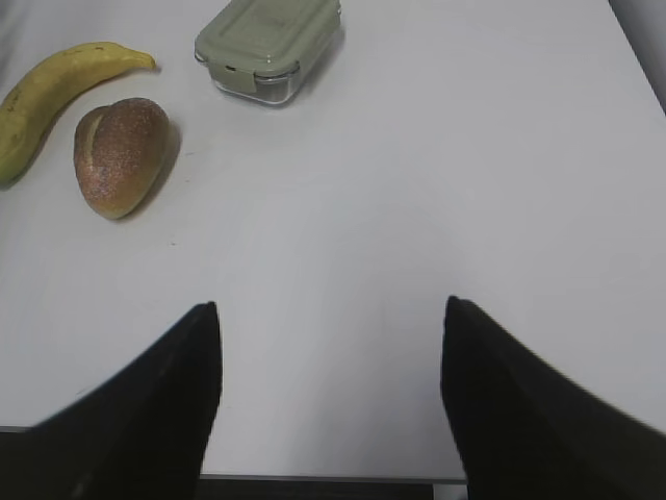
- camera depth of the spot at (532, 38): 54 cm.
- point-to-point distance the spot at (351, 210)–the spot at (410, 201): 5 cm.
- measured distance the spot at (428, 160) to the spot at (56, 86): 35 cm.
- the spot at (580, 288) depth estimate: 37 cm.
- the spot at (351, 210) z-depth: 41 cm.
